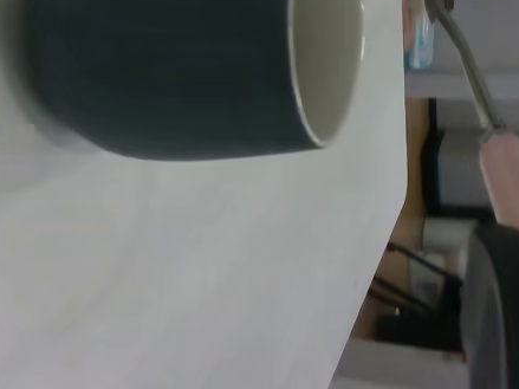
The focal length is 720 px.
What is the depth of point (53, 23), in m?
0.216
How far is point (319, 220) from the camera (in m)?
0.540
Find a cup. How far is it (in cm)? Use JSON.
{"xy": [179, 17], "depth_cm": 19.4}
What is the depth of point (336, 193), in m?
0.579
